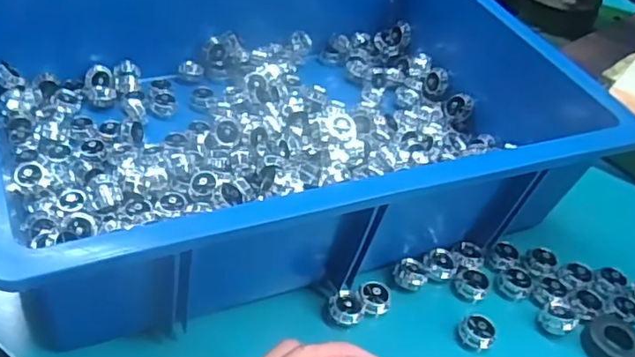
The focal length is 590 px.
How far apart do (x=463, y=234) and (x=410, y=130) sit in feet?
0.392

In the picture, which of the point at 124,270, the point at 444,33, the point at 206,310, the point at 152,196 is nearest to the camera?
the point at 124,270

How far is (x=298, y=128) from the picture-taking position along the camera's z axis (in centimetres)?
52.4

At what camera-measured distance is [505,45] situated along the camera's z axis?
1.873 ft

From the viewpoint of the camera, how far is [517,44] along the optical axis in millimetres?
559

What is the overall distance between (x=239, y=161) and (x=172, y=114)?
11.0 centimetres

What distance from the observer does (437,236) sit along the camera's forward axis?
475mm

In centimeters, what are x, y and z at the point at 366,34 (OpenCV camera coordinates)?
(4.8, -15.4, 68.1)

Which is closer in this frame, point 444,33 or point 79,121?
point 79,121

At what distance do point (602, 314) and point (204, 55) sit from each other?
0.408 meters

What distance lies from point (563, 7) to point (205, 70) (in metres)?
0.409

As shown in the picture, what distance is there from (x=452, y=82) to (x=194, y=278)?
1.288ft

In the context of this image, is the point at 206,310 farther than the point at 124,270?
Yes

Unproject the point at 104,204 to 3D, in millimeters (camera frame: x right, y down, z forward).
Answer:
(-153, 18, 404)

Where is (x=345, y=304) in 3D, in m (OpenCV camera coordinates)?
(0.018, 0.089, 0.414)

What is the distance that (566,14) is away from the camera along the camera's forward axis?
2.384ft

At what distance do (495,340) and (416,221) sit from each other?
0.102 meters

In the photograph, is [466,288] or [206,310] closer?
[206,310]

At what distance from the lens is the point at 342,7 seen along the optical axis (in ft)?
2.224

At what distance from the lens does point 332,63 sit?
25.82 inches

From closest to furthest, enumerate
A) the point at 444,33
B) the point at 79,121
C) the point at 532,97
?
the point at 79,121 → the point at 532,97 → the point at 444,33

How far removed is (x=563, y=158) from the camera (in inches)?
17.16

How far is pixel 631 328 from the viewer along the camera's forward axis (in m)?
0.460
